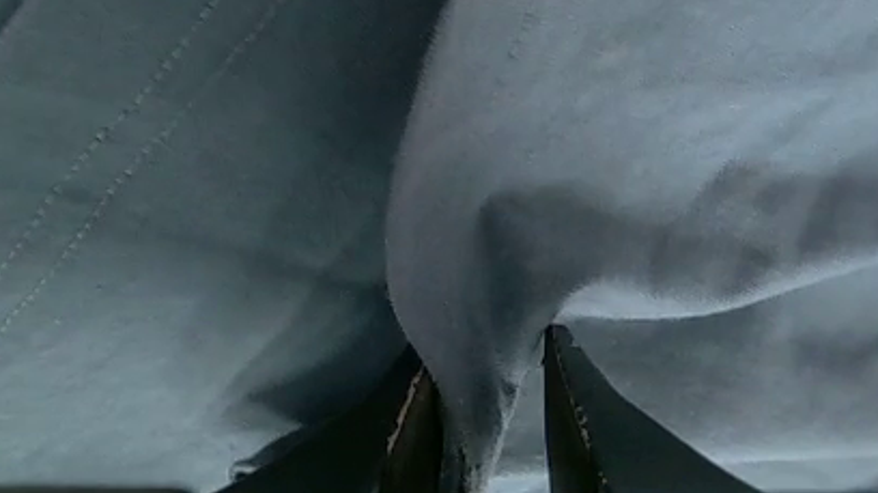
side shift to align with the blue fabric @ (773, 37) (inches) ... right by 1.7
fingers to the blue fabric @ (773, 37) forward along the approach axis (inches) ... 0.9
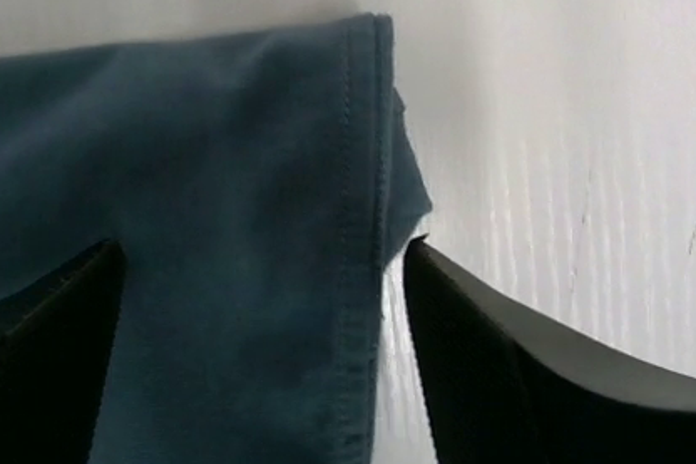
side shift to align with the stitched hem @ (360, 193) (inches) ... right by 0.8
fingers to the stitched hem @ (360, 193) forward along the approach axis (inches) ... 0.3
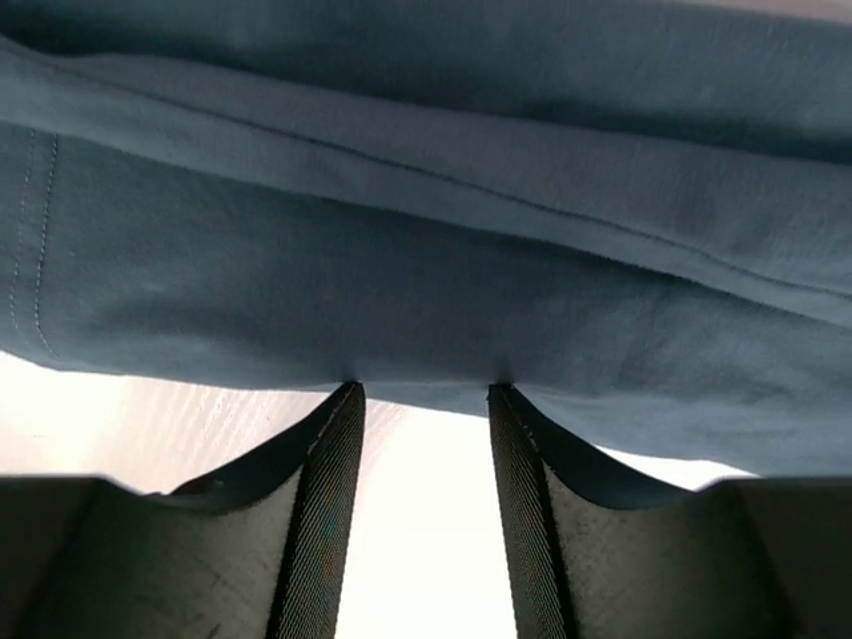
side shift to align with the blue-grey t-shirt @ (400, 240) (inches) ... left by 0.2
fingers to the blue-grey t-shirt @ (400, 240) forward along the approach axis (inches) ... 0.6
